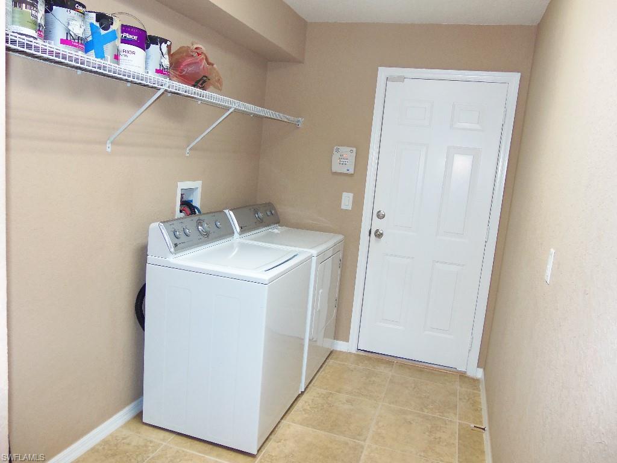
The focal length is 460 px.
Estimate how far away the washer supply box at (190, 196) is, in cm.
286.3
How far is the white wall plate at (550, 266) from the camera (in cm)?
159.2
